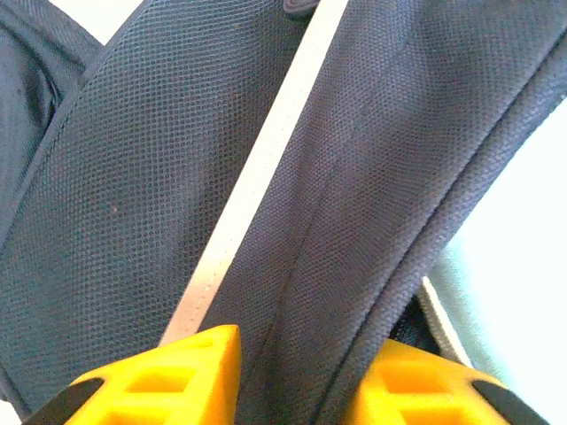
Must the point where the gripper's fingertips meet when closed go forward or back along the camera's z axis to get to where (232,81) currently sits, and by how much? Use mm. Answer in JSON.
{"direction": "forward", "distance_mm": 33}

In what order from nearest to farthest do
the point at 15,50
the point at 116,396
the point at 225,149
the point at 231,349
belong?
1. the point at 116,396
2. the point at 231,349
3. the point at 225,149
4. the point at 15,50

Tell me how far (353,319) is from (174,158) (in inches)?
3.32

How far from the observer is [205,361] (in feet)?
0.235

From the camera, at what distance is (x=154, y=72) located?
5.04 inches

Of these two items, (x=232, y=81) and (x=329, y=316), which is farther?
(x=232, y=81)

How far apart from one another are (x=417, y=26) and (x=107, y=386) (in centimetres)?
11.1

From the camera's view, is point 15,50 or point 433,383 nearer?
point 433,383

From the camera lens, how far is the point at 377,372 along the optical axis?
0.068 meters

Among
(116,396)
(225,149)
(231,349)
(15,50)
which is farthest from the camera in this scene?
(15,50)

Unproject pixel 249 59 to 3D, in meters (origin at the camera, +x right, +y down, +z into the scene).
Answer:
(-0.012, -0.058, 0.130)

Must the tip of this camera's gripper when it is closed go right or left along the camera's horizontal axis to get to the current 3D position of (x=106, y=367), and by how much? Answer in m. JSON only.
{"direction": "left", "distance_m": 0.036}

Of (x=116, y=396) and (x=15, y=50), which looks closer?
(x=116, y=396)

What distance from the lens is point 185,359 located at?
0.072m

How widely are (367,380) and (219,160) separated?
0.084m

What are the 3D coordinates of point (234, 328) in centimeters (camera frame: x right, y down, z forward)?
(-1.2, 2.8, 8.7)

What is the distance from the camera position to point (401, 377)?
7.1 centimetres

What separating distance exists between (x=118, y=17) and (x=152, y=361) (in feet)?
0.582

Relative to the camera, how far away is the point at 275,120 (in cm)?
12.0

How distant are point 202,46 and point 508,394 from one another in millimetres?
136

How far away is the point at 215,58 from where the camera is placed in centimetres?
12.9

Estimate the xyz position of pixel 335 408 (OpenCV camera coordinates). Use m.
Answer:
(0.011, 0.038, 0.069)

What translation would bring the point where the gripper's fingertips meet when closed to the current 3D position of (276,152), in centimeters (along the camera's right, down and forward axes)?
(-0.3, -5.5, 2.3)

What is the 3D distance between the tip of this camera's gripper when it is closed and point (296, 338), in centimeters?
0.8

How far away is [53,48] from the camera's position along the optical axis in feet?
0.576

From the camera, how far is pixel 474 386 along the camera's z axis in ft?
0.204
